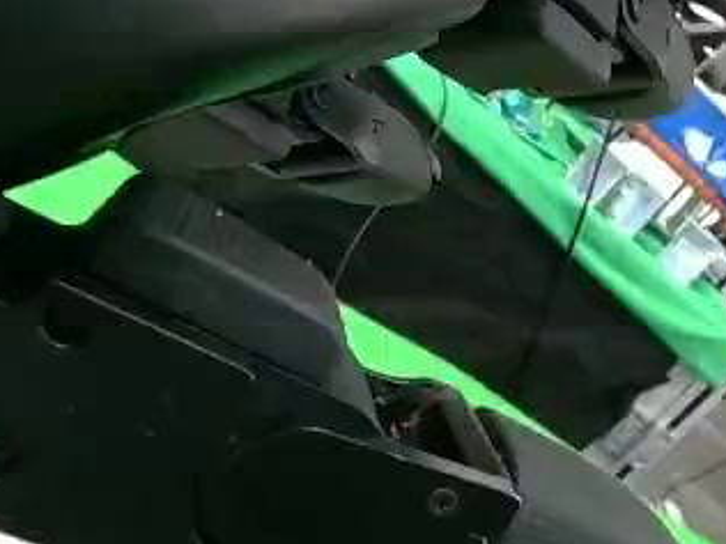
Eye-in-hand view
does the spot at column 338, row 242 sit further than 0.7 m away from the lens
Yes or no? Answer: Yes.
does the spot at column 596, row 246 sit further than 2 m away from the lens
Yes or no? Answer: No.
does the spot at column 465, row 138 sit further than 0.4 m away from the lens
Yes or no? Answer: Yes.
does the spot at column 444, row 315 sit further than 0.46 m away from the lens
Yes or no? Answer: Yes.
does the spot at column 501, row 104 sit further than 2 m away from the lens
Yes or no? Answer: No.
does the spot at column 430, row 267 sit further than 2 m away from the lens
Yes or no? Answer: No.
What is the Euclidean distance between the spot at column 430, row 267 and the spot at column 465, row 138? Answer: Roughly 0.140 m.
